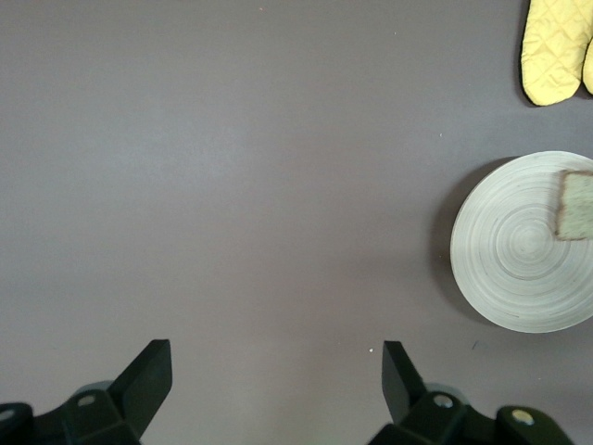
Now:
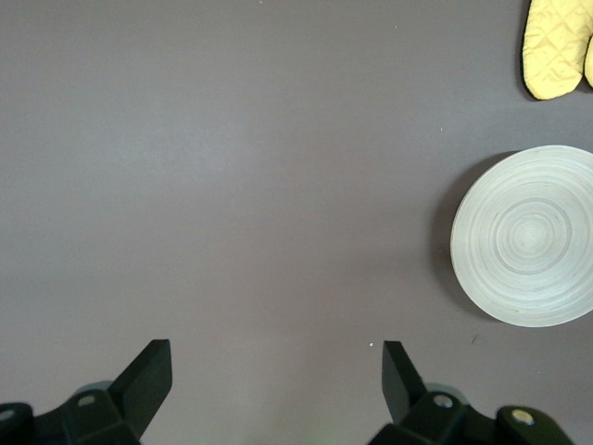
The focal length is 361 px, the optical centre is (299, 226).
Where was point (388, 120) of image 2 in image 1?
[388, 126]
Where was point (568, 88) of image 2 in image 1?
[566, 94]
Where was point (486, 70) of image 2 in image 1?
[486, 77]
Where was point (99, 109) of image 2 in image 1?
[100, 115]
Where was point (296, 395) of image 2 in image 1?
[296, 401]
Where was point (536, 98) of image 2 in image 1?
[535, 104]
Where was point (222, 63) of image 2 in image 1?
[223, 69]
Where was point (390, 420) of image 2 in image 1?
on the gripper
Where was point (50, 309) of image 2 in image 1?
[49, 314]
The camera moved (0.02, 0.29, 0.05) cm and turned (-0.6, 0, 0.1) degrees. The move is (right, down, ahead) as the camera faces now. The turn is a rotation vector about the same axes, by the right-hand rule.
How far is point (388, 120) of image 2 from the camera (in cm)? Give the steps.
Match in image 1: (388, 126)
Lens distortion: small
With the camera's turn undone = (388, 126) rotated by (0.6, 0, -0.1) degrees = (388, 122)
Shift in y = 122 - 120 = 2 px, too small to triangulate
Depth by eye: about 59.0 cm
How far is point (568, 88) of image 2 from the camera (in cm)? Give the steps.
Match in image 1: (566, 94)
Lens distortion: small
With the camera's turn undone = (566, 94) rotated by (0.6, 0, -0.1) degrees = (567, 89)
Shift in x = 567 - 568 = -1 px, too small to triangulate
Depth by eye: about 56.2 cm
